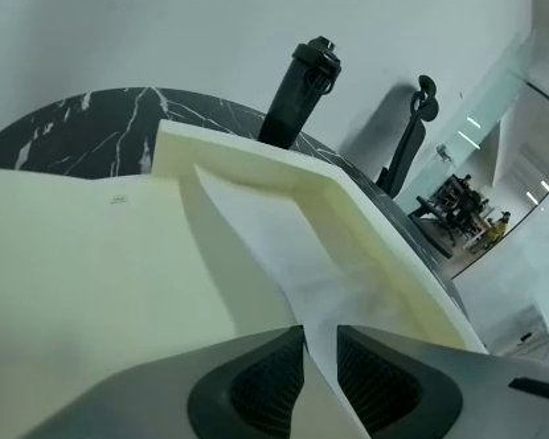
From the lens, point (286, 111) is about 35 cm away.
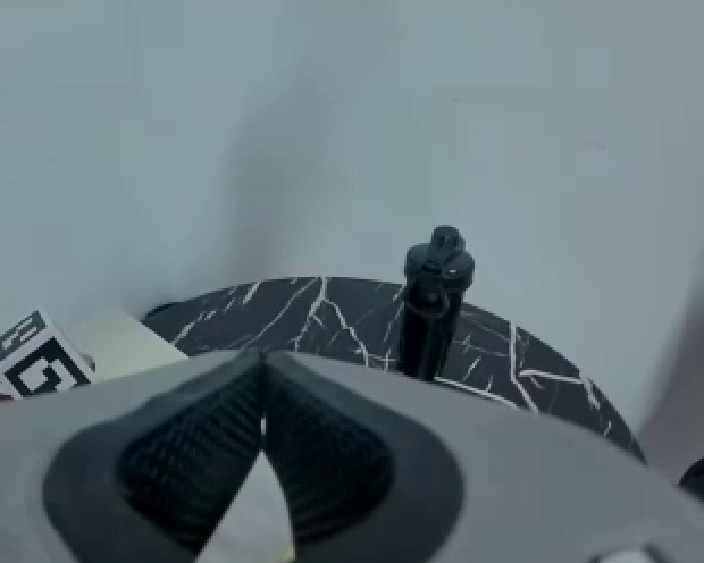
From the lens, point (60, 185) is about 78 cm away.
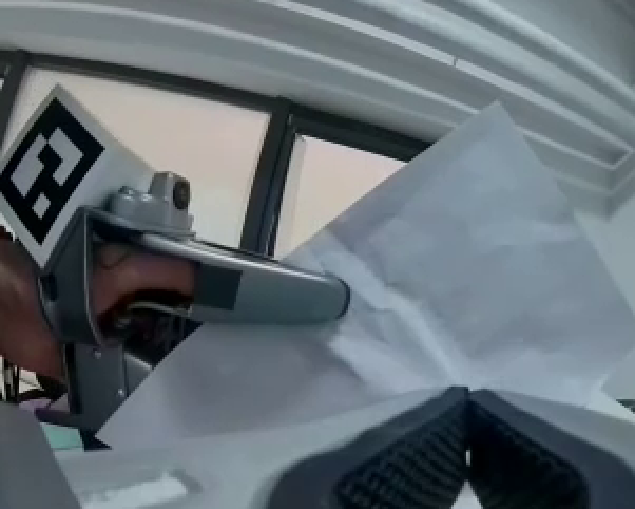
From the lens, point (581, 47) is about 120 cm away.
